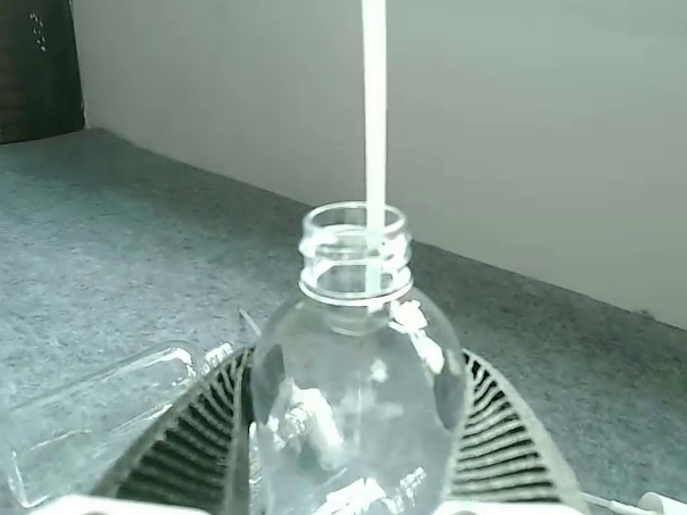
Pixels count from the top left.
[request] what is distance between the surface at 346,315 and the surface at 114,434
Answer in millimeters. No need to be exact.
[reply] about 211 mm
[request] Say the depth of the surface at 519,415. Answer in millimeters. No need to be exact.
[reply] about 95 mm
[request] Along the viewing direction, how far away is the surface at 114,434? Answer in millimeters. No need to be exact.
[reply] about 258 mm
[request] Of the surface at 8,58 and the surface at 296,470, which sits deeper in the scene?
[reply] the surface at 8,58
